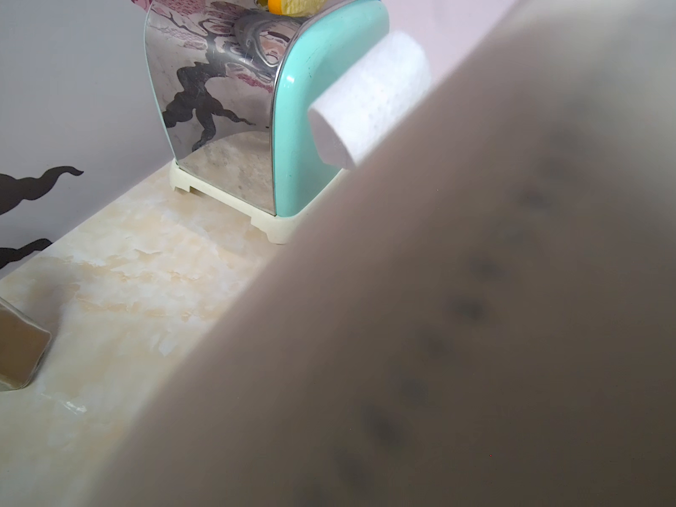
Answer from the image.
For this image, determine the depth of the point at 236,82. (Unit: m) Close to 0.21 m.
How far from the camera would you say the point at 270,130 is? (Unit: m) It's 0.21 m away.
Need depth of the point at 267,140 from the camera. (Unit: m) Looks like 0.22 m.
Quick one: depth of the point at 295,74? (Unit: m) That's 0.20 m.
